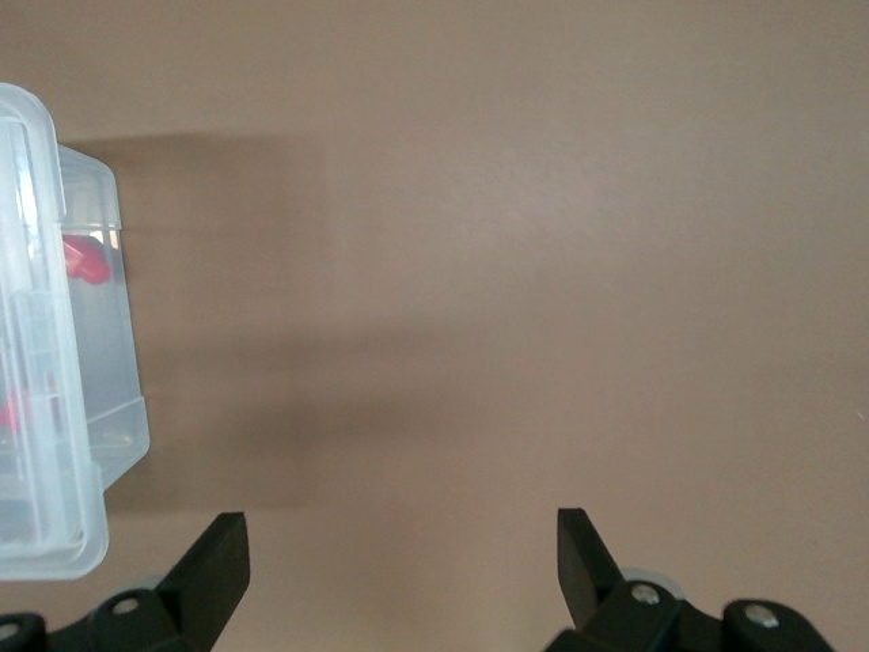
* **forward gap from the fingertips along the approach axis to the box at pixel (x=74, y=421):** 0.27 meters
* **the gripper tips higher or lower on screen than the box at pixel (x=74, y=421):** Lower
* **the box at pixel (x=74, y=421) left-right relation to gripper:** Left
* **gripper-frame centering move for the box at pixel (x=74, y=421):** Left by 0.29 meters / down by 0.05 meters
